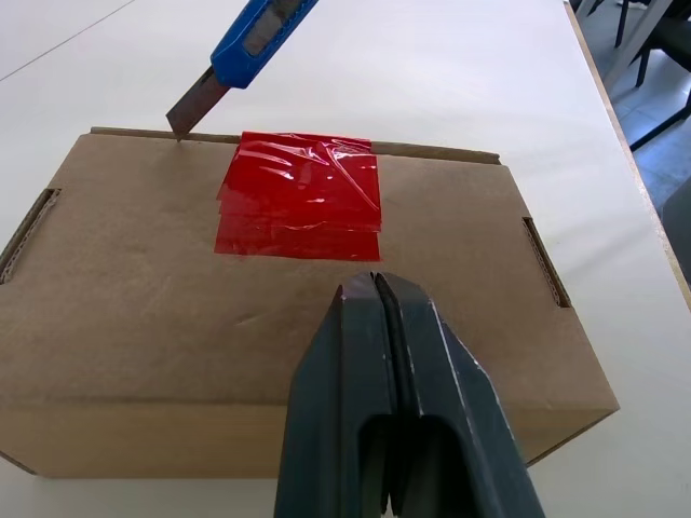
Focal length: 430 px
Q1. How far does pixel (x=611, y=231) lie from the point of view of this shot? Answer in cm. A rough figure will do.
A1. 23

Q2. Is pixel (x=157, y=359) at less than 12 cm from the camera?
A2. yep

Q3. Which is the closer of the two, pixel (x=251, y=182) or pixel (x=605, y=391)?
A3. pixel (x=605, y=391)

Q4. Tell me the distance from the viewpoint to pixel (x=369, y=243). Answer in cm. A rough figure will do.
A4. 12

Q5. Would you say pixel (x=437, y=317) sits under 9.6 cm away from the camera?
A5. yep

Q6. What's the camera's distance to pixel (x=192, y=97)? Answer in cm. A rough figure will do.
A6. 15

